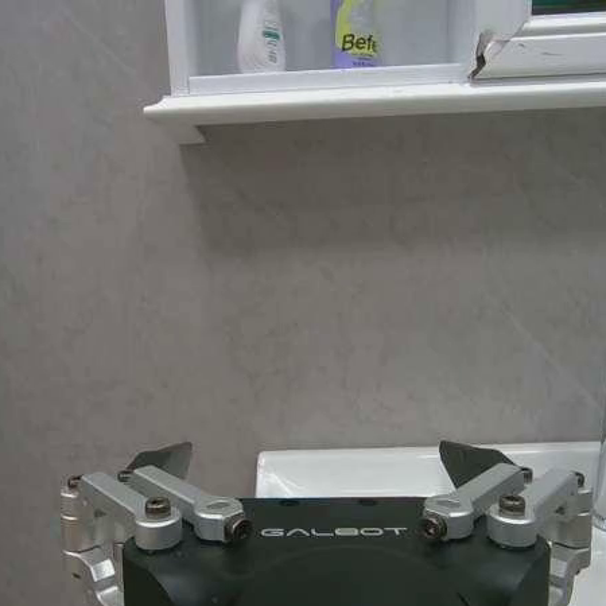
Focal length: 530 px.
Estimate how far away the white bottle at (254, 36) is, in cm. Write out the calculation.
Actual span ~ 4.1 cm
Endpoints: (239, 36), (282, 36)
Span in pixels = 282 - 239 = 43 px
Distance from the camera = focal length * actual span / span in pixels = 530 * 4.1 / 43 = 50.5 cm
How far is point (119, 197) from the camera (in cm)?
60.8
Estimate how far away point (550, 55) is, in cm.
45.7
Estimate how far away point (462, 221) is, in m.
0.595
